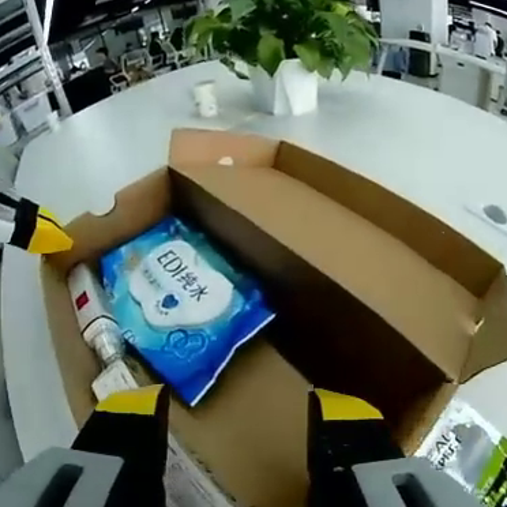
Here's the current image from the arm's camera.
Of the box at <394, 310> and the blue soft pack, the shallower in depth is the box.
